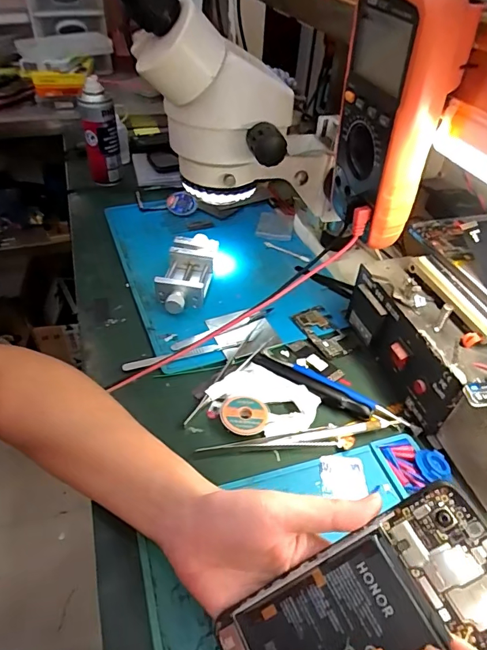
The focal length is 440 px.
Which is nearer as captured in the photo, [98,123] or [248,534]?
[248,534]

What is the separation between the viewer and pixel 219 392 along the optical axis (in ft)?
1.382

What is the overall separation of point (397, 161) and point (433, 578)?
275 millimetres

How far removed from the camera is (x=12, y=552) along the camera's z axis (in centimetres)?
101.1

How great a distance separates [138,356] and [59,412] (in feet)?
0.426

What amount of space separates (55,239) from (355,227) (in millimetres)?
844

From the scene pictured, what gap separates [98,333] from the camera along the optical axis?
48.4cm

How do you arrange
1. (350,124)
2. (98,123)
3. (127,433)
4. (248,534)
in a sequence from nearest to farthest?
(248,534), (127,433), (350,124), (98,123)

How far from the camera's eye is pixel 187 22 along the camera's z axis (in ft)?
1.153

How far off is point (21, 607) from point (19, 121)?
0.998 meters

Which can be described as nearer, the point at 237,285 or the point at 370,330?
the point at 370,330

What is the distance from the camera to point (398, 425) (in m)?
0.405

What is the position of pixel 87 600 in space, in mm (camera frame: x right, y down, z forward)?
(-338, 594, 931)

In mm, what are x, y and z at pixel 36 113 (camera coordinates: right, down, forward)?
(-417, -424, 888)

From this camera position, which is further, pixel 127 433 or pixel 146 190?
pixel 146 190

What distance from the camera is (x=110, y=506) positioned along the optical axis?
318mm

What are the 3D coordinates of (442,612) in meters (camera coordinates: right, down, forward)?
(0.101, 0.146, 0.220)

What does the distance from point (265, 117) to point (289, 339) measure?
0.739ft

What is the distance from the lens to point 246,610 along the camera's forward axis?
0.255 m

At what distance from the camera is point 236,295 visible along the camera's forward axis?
546mm

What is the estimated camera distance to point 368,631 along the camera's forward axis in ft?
0.748

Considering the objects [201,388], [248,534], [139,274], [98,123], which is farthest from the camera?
[98,123]

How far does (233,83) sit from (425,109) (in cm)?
16.3
